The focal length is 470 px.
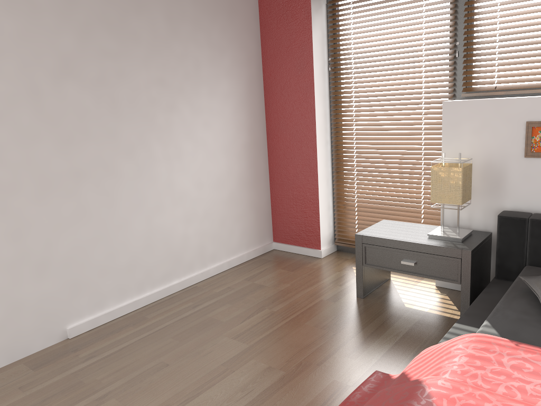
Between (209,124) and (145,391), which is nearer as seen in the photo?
(145,391)

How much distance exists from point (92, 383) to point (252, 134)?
2215 millimetres

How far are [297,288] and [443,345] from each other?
145 cm

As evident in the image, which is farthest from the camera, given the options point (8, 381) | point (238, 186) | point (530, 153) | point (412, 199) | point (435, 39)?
point (238, 186)

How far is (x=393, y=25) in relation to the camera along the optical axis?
3255 millimetres

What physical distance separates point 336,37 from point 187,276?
83.2 inches

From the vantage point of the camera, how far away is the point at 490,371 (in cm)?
157

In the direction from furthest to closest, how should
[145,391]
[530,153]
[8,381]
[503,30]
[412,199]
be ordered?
[412,199] → [503,30] → [530,153] → [8,381] → [145,391]

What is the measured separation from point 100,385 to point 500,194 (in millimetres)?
2410

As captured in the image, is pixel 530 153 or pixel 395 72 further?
pixel 395 72

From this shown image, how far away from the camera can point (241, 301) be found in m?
3.07

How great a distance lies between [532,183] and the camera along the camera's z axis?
2.64 meters

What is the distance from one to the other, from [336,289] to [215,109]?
5.13ft

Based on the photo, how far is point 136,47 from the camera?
289cm

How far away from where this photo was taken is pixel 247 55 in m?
3.67

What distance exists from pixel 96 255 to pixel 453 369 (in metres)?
2.07

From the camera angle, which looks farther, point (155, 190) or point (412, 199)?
point (412, 199)

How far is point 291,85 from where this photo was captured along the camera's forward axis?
366cm

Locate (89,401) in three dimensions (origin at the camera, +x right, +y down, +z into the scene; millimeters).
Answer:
(-813, 891, 2105)

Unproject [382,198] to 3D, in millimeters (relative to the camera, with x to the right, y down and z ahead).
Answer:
(854, -34, 3565)

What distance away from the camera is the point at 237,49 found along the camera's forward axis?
3574 millimetres

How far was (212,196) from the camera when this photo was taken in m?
3.50

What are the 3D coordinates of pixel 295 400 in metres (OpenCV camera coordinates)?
(0.11, 0.85, 2.02)
